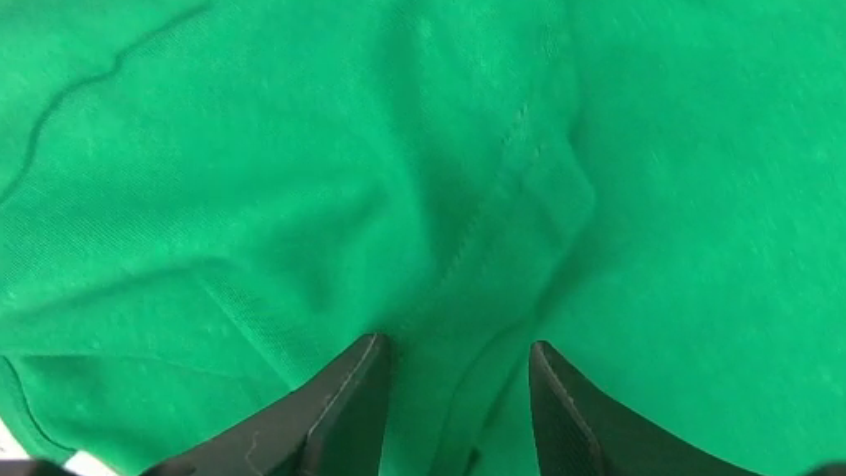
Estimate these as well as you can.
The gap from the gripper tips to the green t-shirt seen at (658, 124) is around 70 millimetres.
